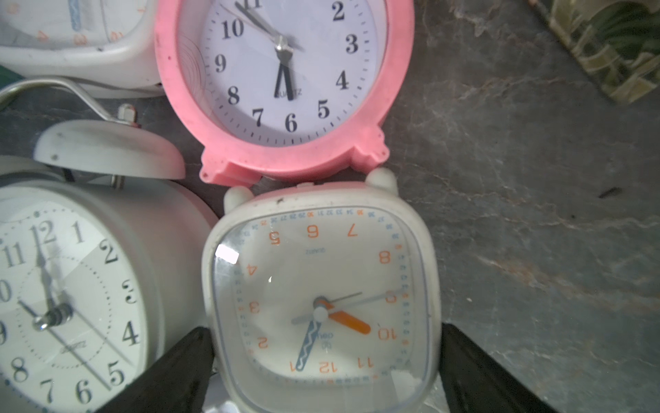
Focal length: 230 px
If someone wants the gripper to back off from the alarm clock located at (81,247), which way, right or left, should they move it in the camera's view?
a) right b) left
a

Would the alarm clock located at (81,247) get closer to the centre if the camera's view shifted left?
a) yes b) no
a

